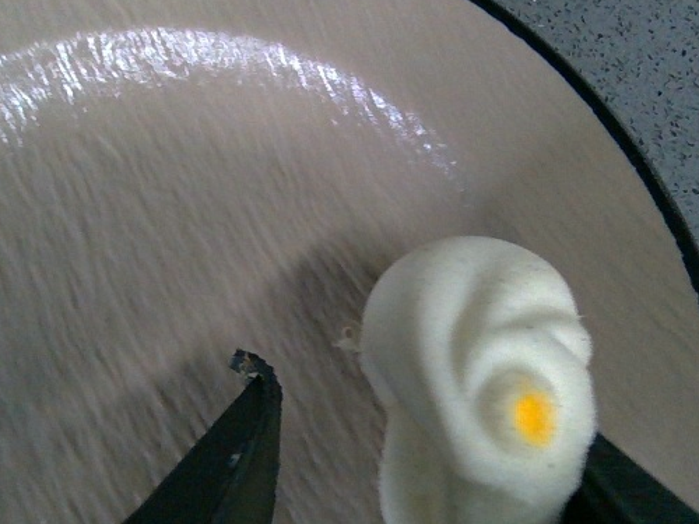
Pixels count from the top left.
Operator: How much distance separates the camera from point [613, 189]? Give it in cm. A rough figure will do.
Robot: 12 centimeters
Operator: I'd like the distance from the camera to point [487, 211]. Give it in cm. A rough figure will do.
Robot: 13 centimeters
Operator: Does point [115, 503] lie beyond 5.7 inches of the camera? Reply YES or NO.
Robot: NO
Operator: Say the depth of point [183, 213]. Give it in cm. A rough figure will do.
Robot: 13 centimeters
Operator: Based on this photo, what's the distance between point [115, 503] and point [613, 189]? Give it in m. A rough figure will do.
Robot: 0.12 meters
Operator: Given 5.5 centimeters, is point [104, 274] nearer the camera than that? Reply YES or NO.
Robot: NO
